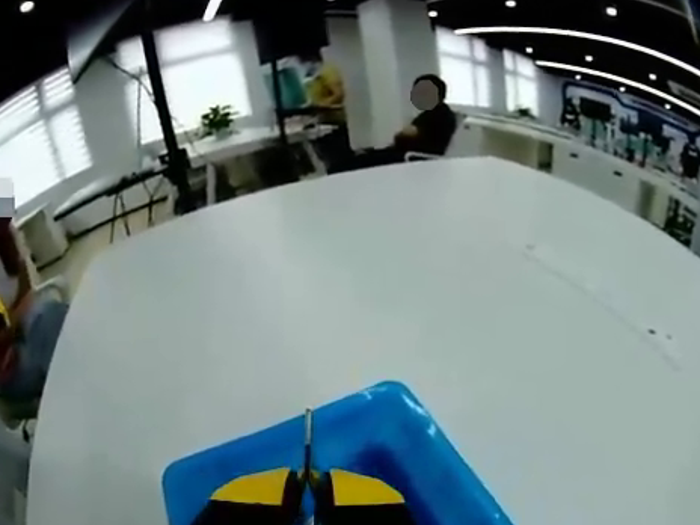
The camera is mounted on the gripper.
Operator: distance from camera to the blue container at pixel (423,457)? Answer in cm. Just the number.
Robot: 12.5
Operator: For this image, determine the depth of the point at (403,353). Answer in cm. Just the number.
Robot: 23.6
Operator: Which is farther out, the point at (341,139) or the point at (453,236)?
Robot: point at (341,139)
